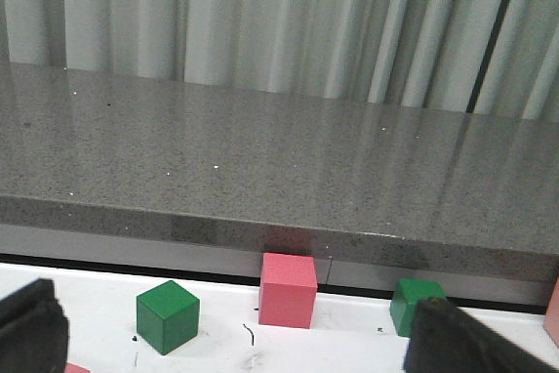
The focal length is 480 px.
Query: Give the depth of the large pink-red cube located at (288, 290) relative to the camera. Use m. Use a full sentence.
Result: In camera coordinates, the large pink-red cube located at (288, 290) has a depth of 0.521 metres.
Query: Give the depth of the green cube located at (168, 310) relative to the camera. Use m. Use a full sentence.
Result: In camera coordinates, the green cube located at (168, 310) has a depth of 0.480 metres.
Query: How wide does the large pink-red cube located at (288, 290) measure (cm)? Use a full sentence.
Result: Side to side, the width of the large pink-red cube located at (288, 290) is about 6.1 centimetres.
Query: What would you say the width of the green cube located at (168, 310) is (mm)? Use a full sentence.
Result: The green cube located at (168, 310) measures 72 millimetres across.
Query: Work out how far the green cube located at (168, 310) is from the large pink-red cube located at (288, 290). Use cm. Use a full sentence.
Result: The straight-line distance between the green cube located at (168, 310) and the large pink-red cube located at (288, 290) is 13.1 centimetres.
